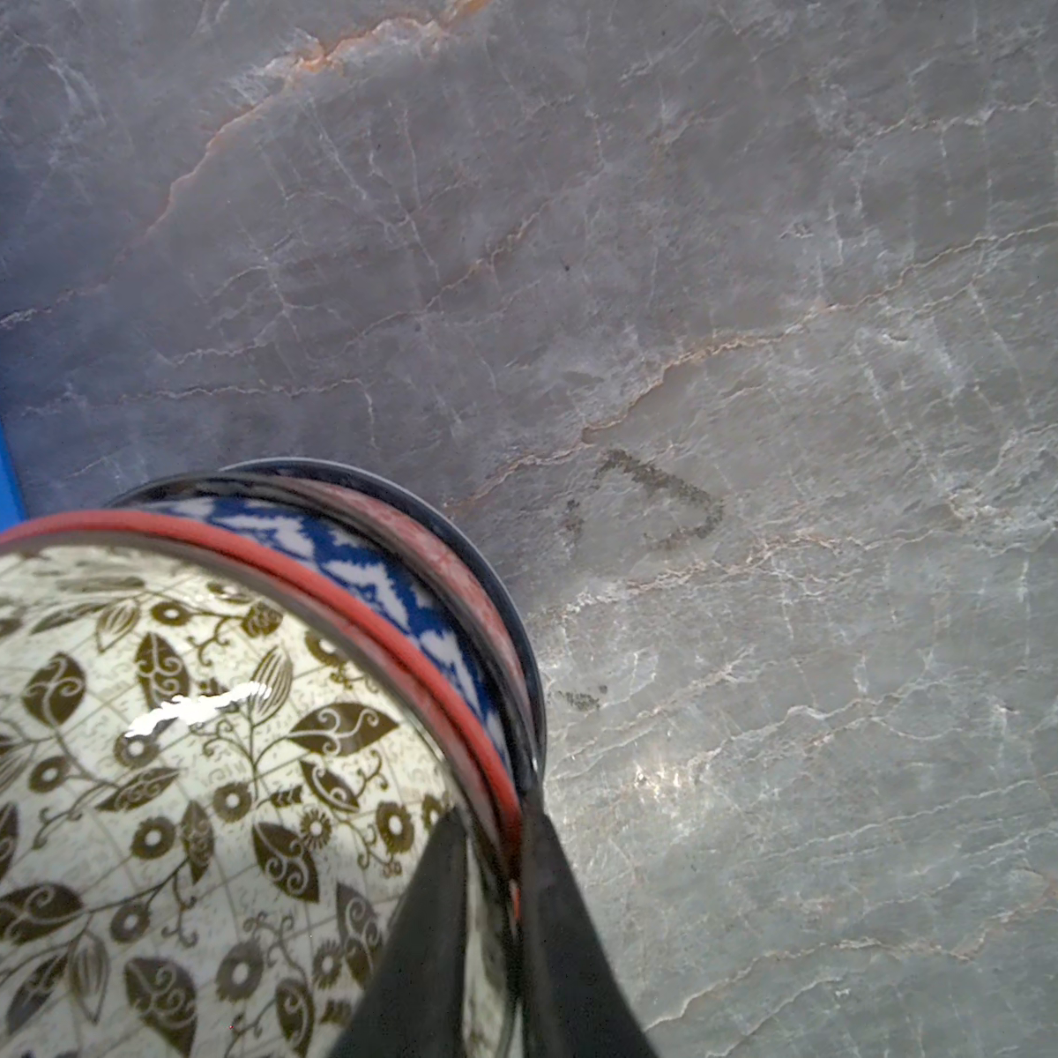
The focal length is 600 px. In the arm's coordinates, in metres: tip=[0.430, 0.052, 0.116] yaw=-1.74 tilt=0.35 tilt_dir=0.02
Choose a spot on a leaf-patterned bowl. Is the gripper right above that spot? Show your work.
Leaf-patterned bowl: at (119, 883)
Where the gripper would land: (483, 849)
Offset right in the picture ~ -0.081 m
Offset up in the picture ~ -0.029 m
Picture right, in the arm's axes = (cos(yaw), sin(yaw)) = (cos(-1.74), sin(-1.74)) = (-0.168, -0.986)
Picture up, in the arm's axes = (-sin(yaw), cos(yaw)) = (0.986, -0.168)
Move = offset right * picture right + offset up * picture up = -0.081 * (-0.168, -0.986) + (-0.029) * (0.986, -0.168) = (-0.015, 0.085) m
Target = tip + move = (0.430, 0.052) + (-0.015, 0.085) = (0.415, 0.137) m
Distance to move = sqrt((-0.015)**2 + 0.085**2) = 0.086 m
Lined up (within 0.02 m)? 0.086 >= 0.02, so no
